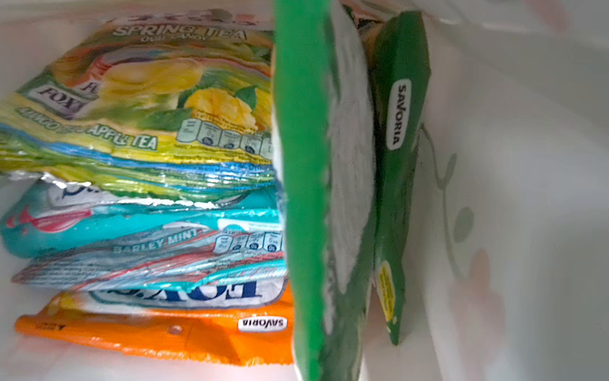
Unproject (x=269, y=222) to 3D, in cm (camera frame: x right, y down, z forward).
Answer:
(-1.7, 1.6, 18.9)

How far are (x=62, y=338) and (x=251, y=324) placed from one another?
85mm

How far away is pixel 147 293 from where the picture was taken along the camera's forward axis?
0.184 meters

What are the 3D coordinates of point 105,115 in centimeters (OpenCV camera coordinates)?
(-9.0, -3.1, 17.6)

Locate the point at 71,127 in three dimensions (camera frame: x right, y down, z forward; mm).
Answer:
(-102, -25, 170)

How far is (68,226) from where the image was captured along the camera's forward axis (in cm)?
17.9

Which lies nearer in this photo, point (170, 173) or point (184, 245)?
point (170, 173)

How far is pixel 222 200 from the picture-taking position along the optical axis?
0.589 ft

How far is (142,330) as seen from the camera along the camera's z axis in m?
0.176

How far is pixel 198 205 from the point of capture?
0.179 meters

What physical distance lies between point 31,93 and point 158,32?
0.066m

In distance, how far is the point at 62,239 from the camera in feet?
0.593

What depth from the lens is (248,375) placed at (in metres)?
0.170

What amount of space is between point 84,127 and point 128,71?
36 millimetres

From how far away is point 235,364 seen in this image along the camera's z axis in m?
0.171

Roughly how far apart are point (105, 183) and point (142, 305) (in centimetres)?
5.9

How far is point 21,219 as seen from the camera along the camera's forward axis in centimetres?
18.0

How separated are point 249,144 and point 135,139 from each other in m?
0.049

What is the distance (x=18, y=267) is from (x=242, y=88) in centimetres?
13.8
